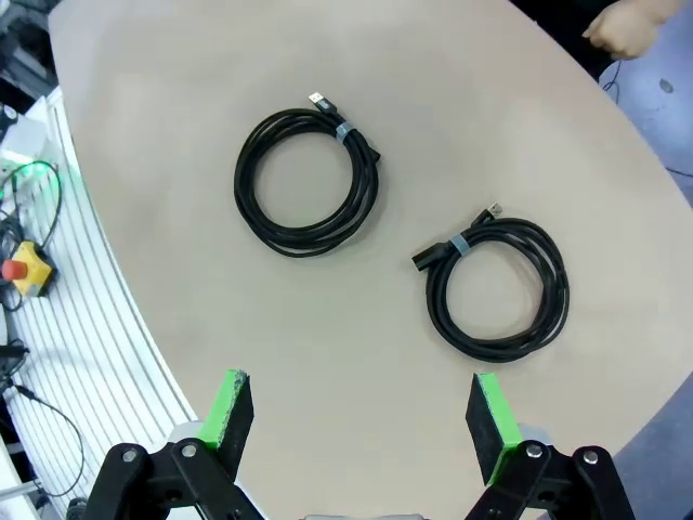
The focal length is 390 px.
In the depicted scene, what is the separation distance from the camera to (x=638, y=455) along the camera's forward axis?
3.407ft

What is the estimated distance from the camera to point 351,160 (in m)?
0.378

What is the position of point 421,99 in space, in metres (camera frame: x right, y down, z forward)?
(0.079, -0.184, 0.393)

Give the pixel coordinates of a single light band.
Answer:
(344, 132)

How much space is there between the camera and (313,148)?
0.399m

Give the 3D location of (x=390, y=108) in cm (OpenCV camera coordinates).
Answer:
(4.4, -17.2, 39.5)

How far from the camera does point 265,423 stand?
0.365m

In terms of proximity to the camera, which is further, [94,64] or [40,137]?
[40,137]

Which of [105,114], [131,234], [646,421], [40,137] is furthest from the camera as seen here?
[40,137]

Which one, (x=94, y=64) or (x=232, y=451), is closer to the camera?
(x=232, y=451)

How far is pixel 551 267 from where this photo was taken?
347 millimetres

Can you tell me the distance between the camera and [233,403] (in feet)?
0.368

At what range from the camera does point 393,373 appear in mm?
357

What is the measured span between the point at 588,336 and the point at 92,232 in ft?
2.473

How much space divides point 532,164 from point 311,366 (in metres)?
0.305

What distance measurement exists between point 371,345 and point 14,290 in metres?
0.761

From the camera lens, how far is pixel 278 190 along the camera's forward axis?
1.301 ft

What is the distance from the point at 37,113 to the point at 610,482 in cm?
106.7
